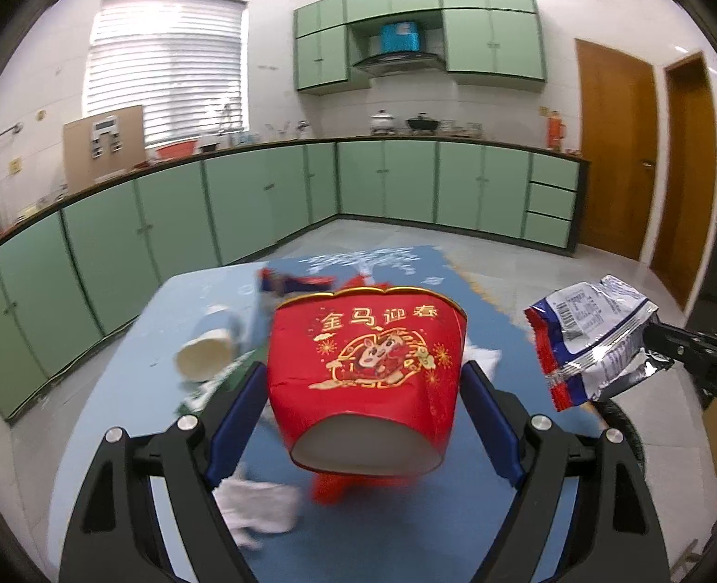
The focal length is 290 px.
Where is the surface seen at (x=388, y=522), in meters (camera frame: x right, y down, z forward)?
(0.019, 0.153, 0.142)

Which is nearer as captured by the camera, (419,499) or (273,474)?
(419,499)

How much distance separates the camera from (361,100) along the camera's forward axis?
2.540m

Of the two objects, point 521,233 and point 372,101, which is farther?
point 372,101

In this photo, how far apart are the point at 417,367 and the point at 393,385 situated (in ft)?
0.036

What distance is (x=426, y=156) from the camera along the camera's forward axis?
203.9 cm

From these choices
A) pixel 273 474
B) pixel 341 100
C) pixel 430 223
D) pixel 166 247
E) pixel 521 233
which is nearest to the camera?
pixel 273 474

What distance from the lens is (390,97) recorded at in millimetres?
2389

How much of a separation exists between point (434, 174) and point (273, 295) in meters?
2.158

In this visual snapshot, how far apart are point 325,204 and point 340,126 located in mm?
1101

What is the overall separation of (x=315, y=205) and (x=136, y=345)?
219.8cm

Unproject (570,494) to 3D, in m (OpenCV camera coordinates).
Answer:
(0.162, 0.157, 0.130)

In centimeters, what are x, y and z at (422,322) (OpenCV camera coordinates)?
(2.5, 1.2, 11.0)

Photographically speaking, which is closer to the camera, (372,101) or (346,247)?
(346,247)

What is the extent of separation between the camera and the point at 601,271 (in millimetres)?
1550

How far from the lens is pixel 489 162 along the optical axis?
1805mm

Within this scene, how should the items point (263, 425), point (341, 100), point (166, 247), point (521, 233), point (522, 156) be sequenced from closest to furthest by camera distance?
point (263, 425), point (166, 247), point (522, 156), point (521, 233), point (341, 100)

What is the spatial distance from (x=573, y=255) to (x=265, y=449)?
2394 millimetres

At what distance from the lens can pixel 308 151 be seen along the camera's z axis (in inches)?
82.68

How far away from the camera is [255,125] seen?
2132mm

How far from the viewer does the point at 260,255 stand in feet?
6.389

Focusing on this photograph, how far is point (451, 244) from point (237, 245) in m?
1.505

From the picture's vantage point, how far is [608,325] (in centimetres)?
12.3
